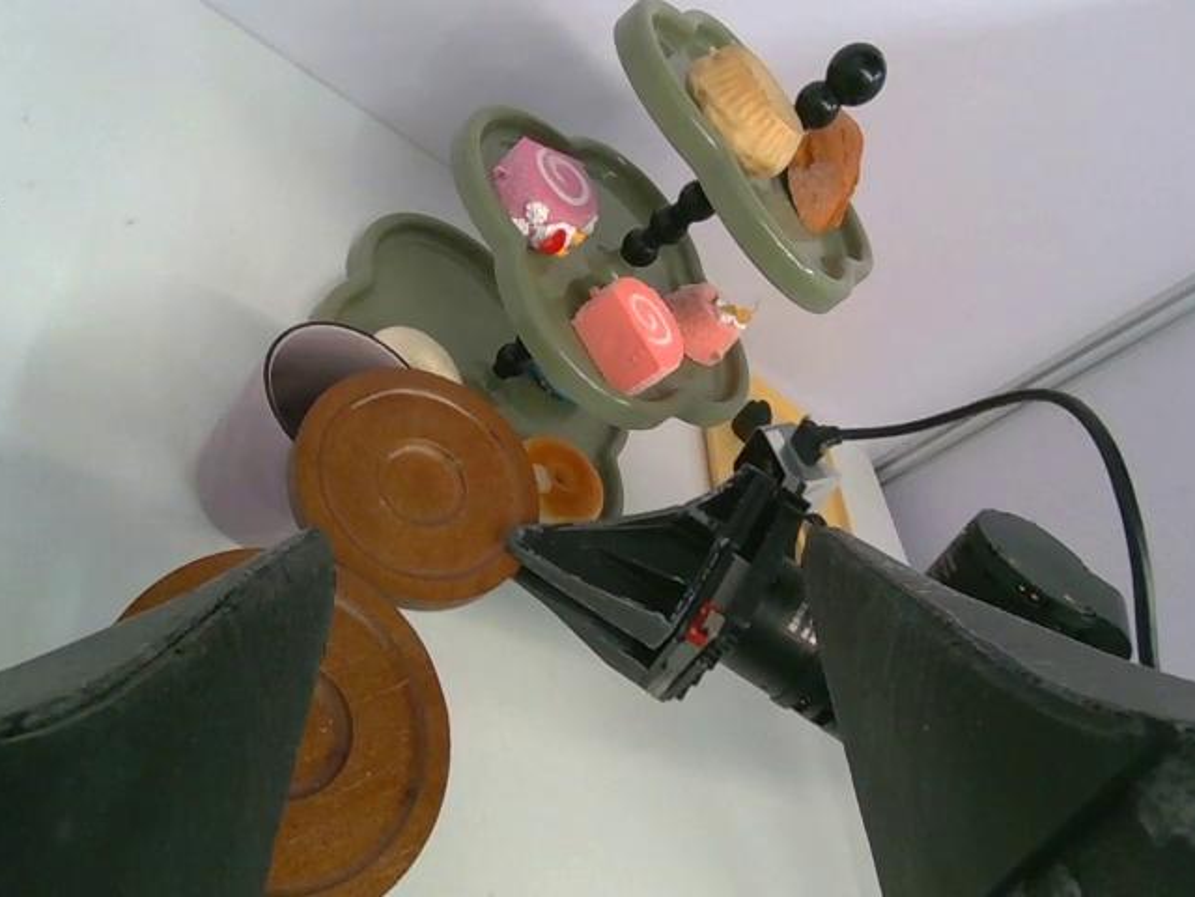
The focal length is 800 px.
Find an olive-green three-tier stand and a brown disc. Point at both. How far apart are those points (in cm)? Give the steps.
Olive-green three-tier stand: at (432, 299), depth ~ 57.6 cm
Brown disc: at (417, 494), depth ~ 33.5 cm
Offset across the image ~ 13.2 cm
Depth offset = 57.6 - 33.5 = 24.1 cm
Total distance = sqrt(offset across the image**2 + depth offset**2) = sqrt(13.2**2 + 24.1**2) = 27.5 cm
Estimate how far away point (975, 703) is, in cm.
8.7
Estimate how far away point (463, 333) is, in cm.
58.0
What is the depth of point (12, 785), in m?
0.064
